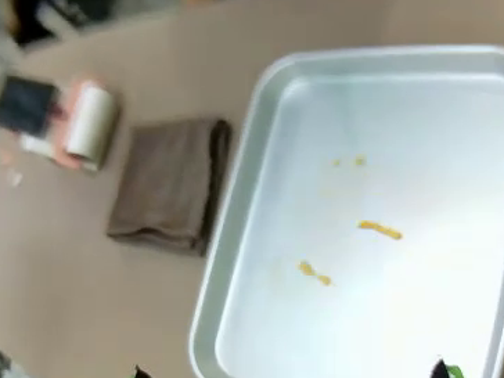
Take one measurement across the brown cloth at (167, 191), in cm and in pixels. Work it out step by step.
Physical size ≈ 16.1 cm
Endpoints: (156, 245), (184, 120)
Apparent size = sqrt((184 - 156)^2 + (245 - 120)^2) = 128 px
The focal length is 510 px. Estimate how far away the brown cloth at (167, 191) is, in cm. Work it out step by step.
Distance = focal length * physical size / apparent size = 510 * 16.1 / 128 = 64.1 cm
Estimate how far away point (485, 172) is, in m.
0.408
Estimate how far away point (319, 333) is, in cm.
45.8
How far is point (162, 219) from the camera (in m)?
0.593
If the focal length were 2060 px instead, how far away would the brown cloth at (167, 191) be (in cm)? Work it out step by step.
Distance = focal length * physical size / apparent size = 2060 * 16.1 / 128 = 259.1 cm
